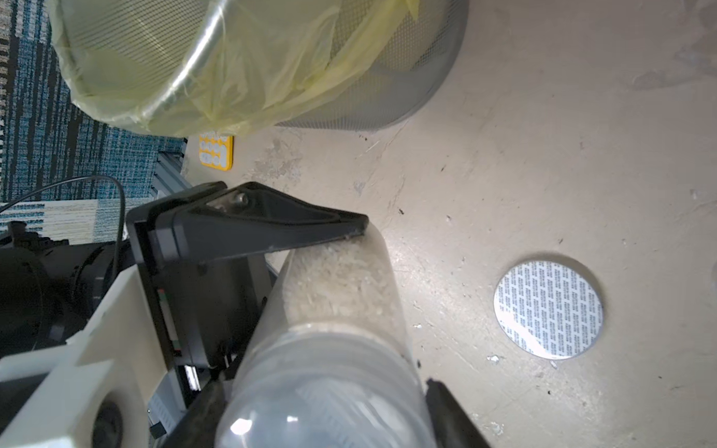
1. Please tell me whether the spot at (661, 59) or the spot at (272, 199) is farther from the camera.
spot at (661, 59)
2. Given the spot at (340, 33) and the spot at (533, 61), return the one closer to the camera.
spot at (340, 33)
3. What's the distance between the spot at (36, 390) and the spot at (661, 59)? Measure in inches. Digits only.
16.1
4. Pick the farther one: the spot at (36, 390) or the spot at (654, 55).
spot at (654, 55)
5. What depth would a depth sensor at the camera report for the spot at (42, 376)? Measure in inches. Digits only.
3.9
